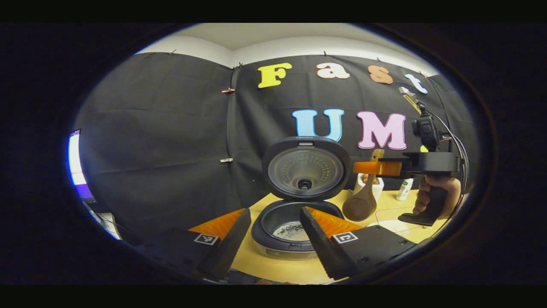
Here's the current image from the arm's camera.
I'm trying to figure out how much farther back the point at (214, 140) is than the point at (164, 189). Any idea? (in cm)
Something like 34.9 cm.
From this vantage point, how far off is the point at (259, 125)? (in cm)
It's about 97.6 cm away.
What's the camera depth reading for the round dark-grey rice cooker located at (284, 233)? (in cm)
Maybe 37.6 cm.
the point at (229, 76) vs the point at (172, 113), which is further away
I'd go with the point at (229, 76).
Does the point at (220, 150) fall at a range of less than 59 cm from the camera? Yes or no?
no
